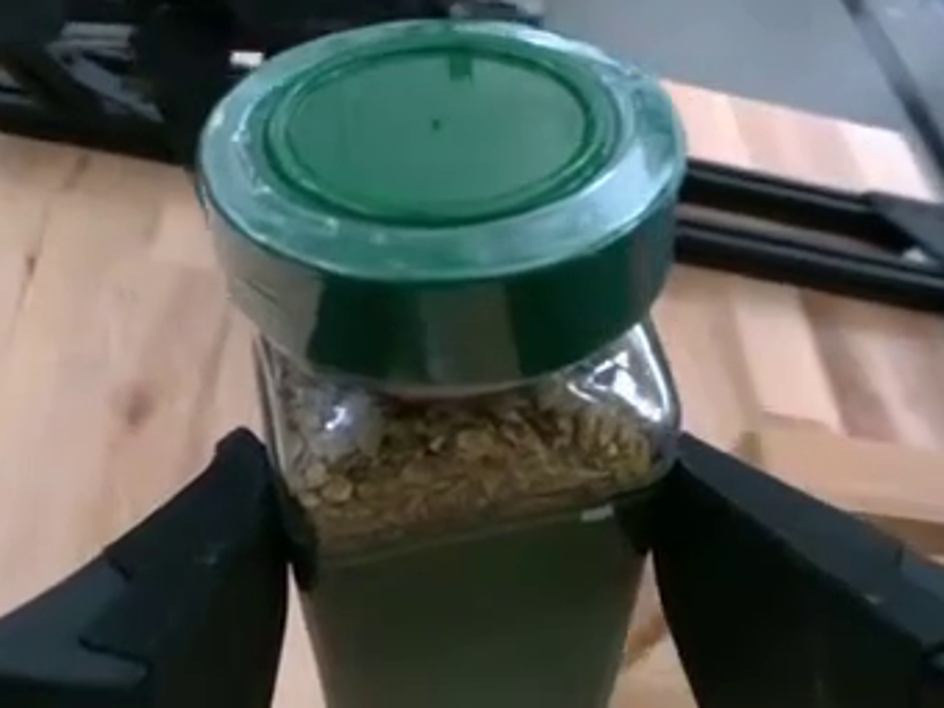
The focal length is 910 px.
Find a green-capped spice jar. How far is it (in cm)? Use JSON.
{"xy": [442, 159], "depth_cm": 8.2}
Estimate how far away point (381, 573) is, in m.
0.090
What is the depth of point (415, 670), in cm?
10.3
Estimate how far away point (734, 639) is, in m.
0.083
